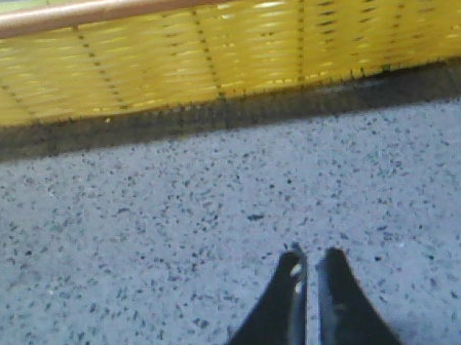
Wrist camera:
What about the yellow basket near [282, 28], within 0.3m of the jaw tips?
Yes.
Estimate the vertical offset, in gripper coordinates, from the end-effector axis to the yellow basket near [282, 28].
0.045m up.
